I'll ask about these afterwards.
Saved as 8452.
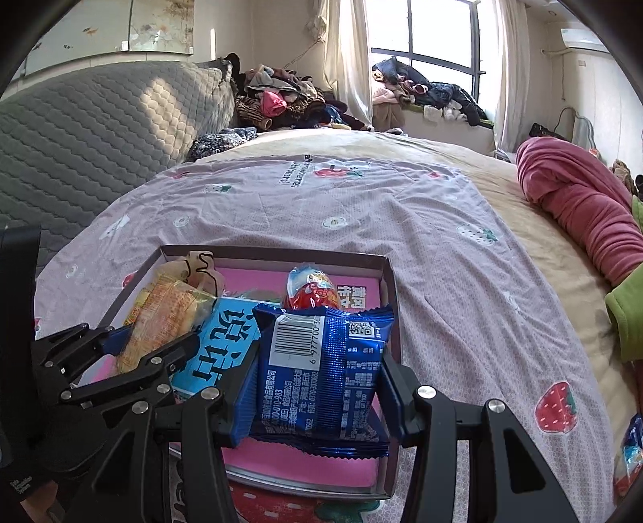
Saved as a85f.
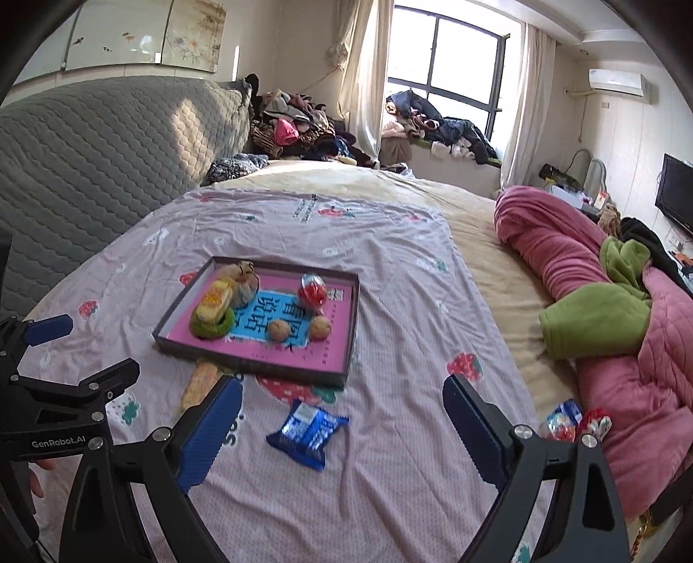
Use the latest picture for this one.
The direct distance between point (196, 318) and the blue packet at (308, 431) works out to 9.8 in.
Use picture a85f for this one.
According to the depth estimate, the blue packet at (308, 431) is 10.3 in from the camera.
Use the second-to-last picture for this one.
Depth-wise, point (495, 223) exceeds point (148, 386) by 10.8 in.
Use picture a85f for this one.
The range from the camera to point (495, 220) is 32.1 in.
